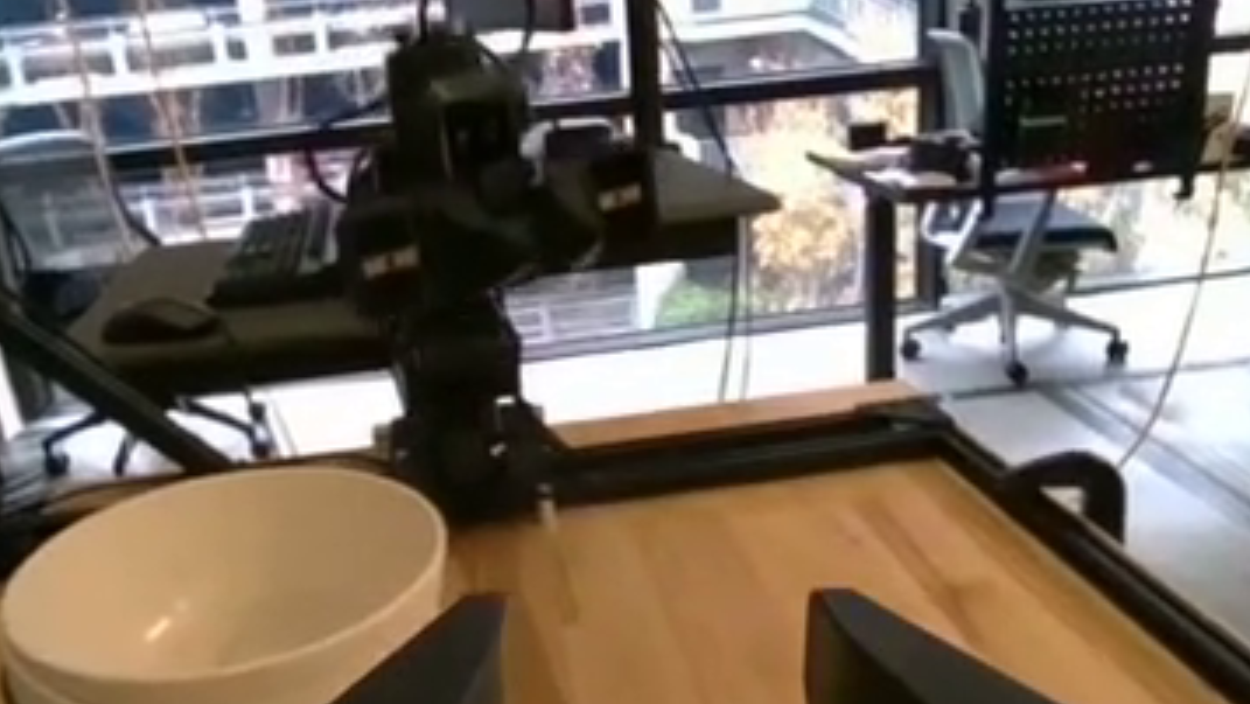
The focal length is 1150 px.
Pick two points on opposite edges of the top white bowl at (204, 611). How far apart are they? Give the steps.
Physical size: about 14.6 cm
Edge pixels: (5, 597), (439, 597)
Size in the image = 439 - 5 = 434 px
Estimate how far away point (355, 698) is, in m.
0.080
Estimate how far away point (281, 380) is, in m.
1.216
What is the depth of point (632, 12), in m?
1.570
